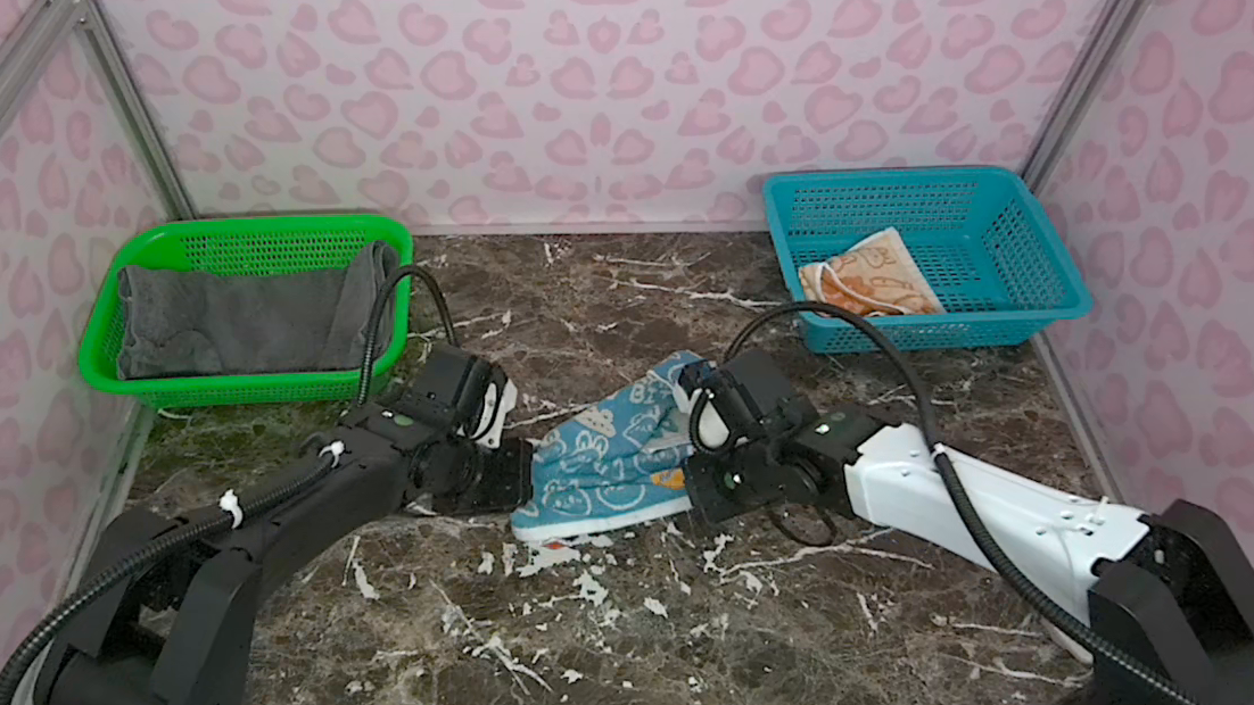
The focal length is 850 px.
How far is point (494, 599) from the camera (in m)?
0.893
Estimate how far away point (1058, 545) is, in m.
0.486
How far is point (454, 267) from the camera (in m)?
1.189
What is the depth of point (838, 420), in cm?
64.7
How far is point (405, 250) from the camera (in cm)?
109.0
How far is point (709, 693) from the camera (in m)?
0.831
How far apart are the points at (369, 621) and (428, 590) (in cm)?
6.6
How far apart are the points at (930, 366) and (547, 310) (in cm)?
49.4
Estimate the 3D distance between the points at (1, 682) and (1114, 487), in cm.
111.6
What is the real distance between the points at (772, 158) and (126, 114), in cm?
84.6
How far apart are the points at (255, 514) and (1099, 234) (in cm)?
105.5
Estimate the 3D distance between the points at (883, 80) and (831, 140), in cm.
10.7
